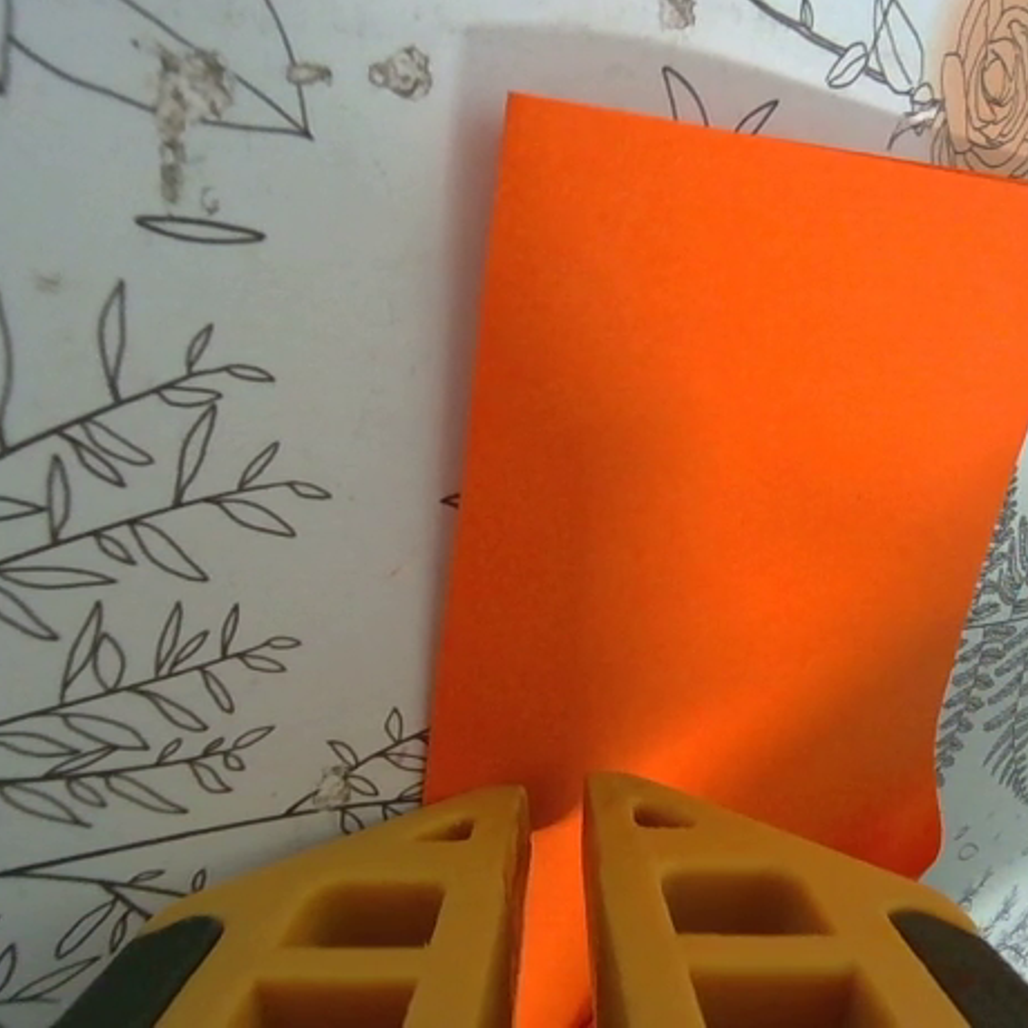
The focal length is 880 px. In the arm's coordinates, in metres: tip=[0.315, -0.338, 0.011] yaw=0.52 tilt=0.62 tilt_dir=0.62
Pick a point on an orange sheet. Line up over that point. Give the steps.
Orange sheet: pixel (763, 356)
Where the gripper would land: (543, 811)
Gap right in the image ≈ 0.026 m
Gap up in the image ≈ 0.046 m
Image right, in the arm's axes = (cos(yaw), sin(yaw)) = (cos(0.52), sin(0.52)) = (0.868, 0.497)
Image up, in the arm's axes = (-sin(yaw), cos(yaw)) = (-0.497, 0.868)
Move = gap right × image right + gap up × image up = 0.026 × (0.868, 0.497) + 0.046 × (-0.497, 0.868) = (0.000, 0.053) m
Goal = tip + move = (0.315, -0.338) + (0.000, 0.053) = (0.315, -0.285) m
Distance to move = √(0.000² + 0.053²) = 0.053 m
Lined up already (within 0.02 m)? 0.053 ≥ 0.02, so no
